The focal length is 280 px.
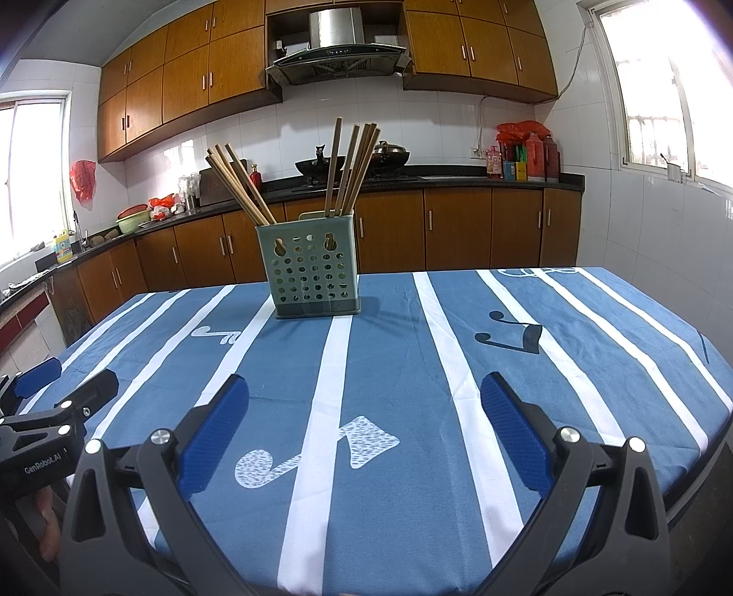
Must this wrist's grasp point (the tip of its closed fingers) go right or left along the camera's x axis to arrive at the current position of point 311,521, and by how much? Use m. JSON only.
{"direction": "left", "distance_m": 0.037}

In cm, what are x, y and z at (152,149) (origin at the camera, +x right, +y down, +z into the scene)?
(-185.1, -129.6, 165.6)

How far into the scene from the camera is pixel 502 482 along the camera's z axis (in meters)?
0.15

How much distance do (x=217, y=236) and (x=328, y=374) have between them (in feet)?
4.93

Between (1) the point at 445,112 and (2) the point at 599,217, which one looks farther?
(1) the point at 445,112

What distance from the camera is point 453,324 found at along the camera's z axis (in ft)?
1.18

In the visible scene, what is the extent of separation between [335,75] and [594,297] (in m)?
2.00

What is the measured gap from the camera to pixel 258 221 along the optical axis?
0.35 metres

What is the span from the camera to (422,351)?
0.31 m

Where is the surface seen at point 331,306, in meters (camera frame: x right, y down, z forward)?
(-0.049, 0.011, 0.407)

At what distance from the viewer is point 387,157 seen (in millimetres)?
1505

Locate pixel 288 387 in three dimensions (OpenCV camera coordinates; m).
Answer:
(-0.079, 0.091, 0.274)

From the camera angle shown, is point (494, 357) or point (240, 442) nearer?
point (240, 442)

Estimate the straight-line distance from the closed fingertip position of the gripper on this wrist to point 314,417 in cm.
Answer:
13.5

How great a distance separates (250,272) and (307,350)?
4.568 ft

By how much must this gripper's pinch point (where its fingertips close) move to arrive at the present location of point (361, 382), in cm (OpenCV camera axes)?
(-0.5, 4.7, 14.6)

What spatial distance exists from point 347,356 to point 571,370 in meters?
0.26

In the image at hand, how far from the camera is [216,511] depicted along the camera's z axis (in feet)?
0.46

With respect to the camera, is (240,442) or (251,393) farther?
(251,393)

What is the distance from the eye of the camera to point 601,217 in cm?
126.8

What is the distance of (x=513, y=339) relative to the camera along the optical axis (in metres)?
0.31

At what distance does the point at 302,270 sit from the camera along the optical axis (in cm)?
38.4

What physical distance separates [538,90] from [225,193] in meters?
2.42

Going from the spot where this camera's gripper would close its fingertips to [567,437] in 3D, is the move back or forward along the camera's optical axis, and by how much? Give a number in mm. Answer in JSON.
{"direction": "back", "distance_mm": 70}

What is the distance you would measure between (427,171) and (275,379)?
1969 millimetres

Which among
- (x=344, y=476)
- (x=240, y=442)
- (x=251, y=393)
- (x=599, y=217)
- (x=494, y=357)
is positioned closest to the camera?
(x=344, y=476)

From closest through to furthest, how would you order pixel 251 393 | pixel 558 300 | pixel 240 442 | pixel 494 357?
pixel 240 442 < pixel 251 393 < pixel 494 357 < pixel 558 300
